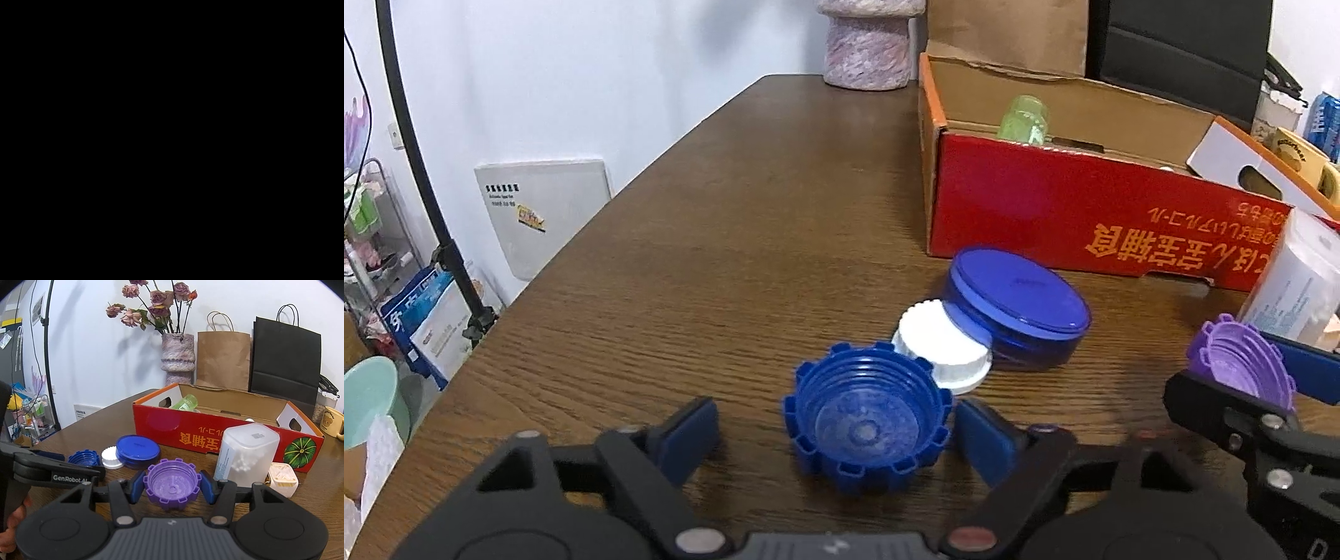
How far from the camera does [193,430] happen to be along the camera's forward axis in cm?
24.1

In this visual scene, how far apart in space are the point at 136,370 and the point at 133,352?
94 mm

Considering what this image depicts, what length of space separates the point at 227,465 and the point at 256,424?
0.062m

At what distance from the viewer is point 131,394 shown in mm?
825

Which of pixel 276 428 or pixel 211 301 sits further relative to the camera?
pixel 211 301

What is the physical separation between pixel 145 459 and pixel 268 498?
16.4 cm

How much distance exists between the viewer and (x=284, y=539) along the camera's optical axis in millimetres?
37

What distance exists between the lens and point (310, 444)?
0.174 metres

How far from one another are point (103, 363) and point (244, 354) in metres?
0.757

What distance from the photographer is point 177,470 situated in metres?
0.145

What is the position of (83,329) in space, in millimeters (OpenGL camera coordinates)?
(-589, 701, -755)

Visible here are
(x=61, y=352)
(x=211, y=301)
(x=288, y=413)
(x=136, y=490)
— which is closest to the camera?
(x=136, y=490)

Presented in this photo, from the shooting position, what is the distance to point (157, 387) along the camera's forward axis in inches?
29.29

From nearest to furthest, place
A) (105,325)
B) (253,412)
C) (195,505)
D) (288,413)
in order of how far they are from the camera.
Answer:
(195,505) → (288,413) → (253,412) → (105,325)

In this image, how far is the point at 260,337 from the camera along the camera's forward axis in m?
0.387

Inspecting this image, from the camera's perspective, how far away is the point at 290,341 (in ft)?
1.124

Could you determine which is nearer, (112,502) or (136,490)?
(112,502)

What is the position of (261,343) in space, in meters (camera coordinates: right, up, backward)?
(0.286, 0.297, -0.394)

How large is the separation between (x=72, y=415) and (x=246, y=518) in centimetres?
143.4

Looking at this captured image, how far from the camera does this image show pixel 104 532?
0.046m

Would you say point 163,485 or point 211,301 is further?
point 211,301

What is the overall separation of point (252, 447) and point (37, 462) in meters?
0.183

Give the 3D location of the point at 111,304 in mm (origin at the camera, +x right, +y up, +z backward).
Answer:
(-346, 730, -616)
